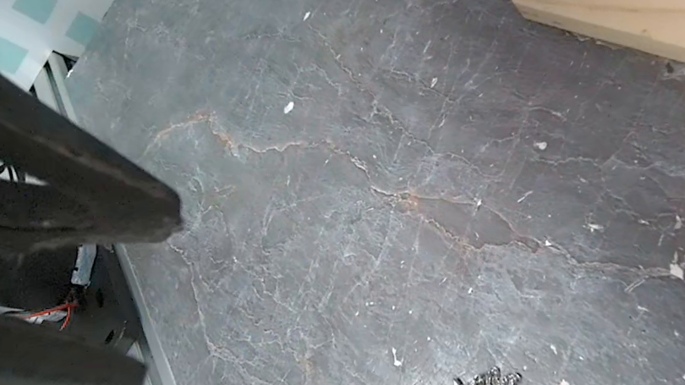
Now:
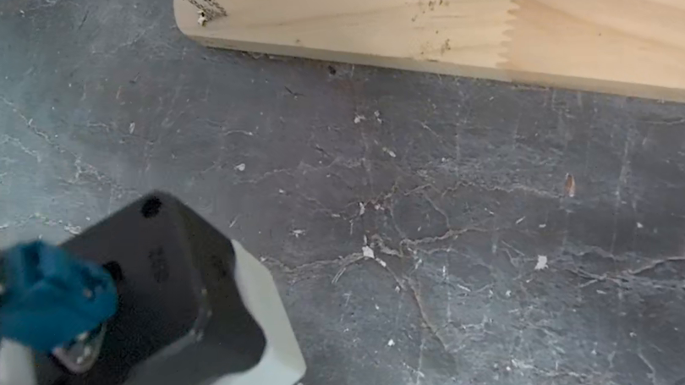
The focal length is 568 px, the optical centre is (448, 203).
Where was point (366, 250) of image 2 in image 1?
[674, 269]
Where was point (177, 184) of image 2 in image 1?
[469, 146]
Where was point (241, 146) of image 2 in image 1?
[547, 125]
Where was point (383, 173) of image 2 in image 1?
out of view
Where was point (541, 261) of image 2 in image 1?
out of view
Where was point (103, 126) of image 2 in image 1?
[407, 75]
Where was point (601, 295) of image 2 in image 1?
out of view
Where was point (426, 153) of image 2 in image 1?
out of view
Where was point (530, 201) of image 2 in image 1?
out of view
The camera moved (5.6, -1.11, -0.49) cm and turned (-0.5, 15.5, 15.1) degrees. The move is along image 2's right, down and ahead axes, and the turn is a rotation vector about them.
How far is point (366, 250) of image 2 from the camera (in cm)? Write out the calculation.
Same point in image 1: (674, 269)
Lens distortion: small
Corrected for the turn = (674, 269) rotated by (0.5, -15.5, -15.1) degrees = (519, 222)
Disparity in x = 519 - 366 = 153 px
Pixels from centre = 519 - 448 = 71 px
Depth = (focal length * move right - pixels from centre * move ahead) / disparity = (568 * 5.6 - 71 * (-0.49)) / 153 = (3180.8 - (-34.79)) / 153 = 3215.59 / 153 = 21.0 cm
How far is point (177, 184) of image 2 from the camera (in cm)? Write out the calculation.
Same point in image 1: (469, 146)
Lens distortion: small
Corrected for the turn = (469, 146) rotated by (0.5, -15.5, -15.1) degrees = (298, 156)
Disparity in x = 298 - 177 = 121 px
Pixels from centre = 298 - 448 = -150 px
Depth = (focal length * move right - pixels from centre * move ahead) / disparity = (568 * 5.6 - (-150) * (-0.49)) / 121 = (3180.8 - 73.5) / 121 = 3107.3 / 121 = 25.7 cm
